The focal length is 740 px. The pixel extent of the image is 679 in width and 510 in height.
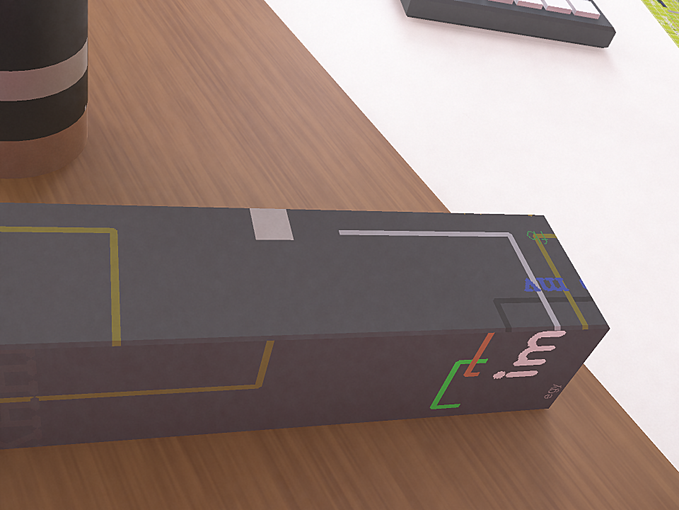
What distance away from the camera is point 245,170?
0.266 meters

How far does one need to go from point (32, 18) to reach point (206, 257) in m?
0.087

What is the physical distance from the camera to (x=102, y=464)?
0.579 ft

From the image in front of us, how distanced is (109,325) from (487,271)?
98 millimetres

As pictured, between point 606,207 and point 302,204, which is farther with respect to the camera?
point 606,207

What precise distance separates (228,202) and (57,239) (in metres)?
0.088

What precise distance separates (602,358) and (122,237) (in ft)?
0.565

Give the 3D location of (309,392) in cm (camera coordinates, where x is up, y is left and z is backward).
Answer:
(-3.4, 0.8, -18.4)

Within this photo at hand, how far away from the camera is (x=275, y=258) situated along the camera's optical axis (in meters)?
0.182

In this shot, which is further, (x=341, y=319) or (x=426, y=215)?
(x=426, y=215)

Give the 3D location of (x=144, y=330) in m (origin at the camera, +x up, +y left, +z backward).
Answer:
(-0.016, 0.042, -0.158)

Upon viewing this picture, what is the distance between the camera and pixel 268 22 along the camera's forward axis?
0.346 metres

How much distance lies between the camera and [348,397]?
19.0cm

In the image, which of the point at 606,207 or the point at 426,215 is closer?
the point at 426,215

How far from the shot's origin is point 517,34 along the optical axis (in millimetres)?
432

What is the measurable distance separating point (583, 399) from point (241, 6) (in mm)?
238

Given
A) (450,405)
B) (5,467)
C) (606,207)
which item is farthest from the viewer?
(606,207)

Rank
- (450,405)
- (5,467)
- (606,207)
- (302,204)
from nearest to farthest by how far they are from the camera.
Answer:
(5,467)
(450,405)
(302,204)
(606,207)

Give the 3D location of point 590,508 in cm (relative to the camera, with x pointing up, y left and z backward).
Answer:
(-6.9, -6.8, -20.0)

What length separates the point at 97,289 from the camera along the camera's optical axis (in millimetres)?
162

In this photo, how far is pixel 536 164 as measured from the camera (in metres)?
0.338

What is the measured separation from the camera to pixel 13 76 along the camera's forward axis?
211 millimetres

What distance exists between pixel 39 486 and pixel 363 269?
9.2 cm
